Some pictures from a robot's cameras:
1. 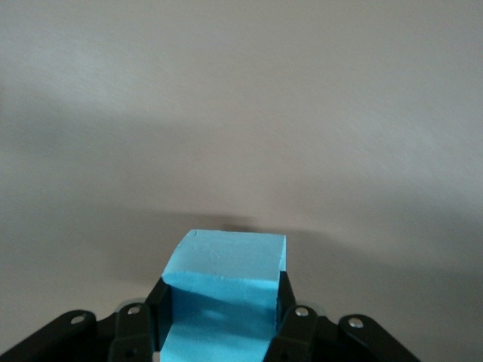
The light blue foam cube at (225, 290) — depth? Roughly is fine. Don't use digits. One hundred thirty-one millimetres.
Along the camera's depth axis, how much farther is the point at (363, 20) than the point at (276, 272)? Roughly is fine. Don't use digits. Seventy millimetres.
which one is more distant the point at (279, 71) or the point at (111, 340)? The point at (279, 71).
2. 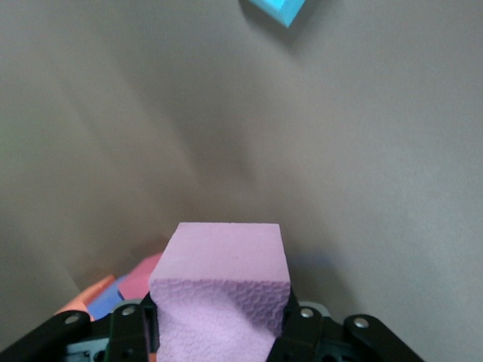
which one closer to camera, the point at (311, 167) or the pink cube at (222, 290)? The pink cube at (222, 290).
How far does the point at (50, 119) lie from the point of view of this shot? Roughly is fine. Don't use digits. Three hundred sixty-two millimetres.
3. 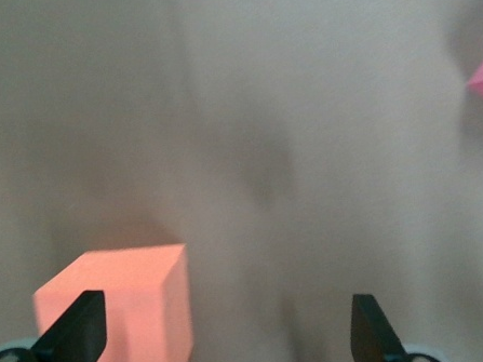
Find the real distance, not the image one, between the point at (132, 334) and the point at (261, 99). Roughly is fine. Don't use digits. One hundred thirty-six millimetres.
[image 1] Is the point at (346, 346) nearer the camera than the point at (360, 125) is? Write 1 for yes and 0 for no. 1
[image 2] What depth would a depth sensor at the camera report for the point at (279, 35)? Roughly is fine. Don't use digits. Two hundred sixty-nine millimetres.
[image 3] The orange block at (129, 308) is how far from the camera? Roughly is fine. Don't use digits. One hundred eighty-eight millimetres.
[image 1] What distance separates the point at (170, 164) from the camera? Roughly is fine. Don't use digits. Two hundred twenty-eight millimetres.
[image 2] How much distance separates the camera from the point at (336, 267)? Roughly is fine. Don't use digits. Three hundred twenty-one millimetres.
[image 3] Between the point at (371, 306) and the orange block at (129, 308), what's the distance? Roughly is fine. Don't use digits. One hundred five millimetres.
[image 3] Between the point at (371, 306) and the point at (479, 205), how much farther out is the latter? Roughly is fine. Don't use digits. Ninety-nine millimetres.
